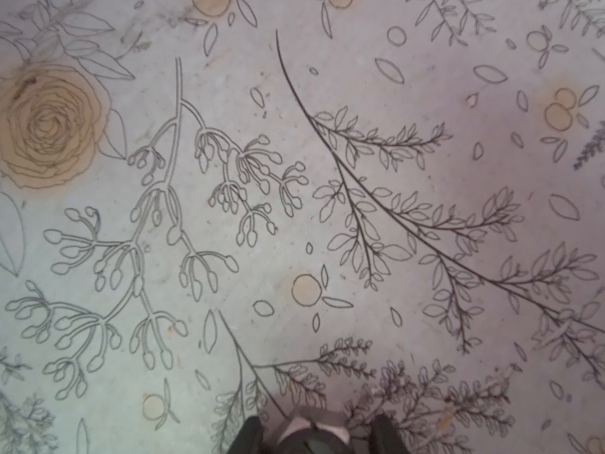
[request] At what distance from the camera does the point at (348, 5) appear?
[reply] The point at (348, 5) sits about 11.5 centimeters away.
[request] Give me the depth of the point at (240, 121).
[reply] Estimated at 11.1 centimeters.
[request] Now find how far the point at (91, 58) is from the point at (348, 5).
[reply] Somewhere around 8.6 centimeters.
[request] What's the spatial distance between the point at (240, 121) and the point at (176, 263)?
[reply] That's roughly 4.6 centimeters.
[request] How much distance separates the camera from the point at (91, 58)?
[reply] About 11.7 centimeters.
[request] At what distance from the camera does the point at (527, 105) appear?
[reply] I'd say 10.7 centimeters.
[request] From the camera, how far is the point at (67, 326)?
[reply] Looks like 10.5 centimeters.
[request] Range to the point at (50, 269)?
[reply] I'd estimate 10.8 centimeters.
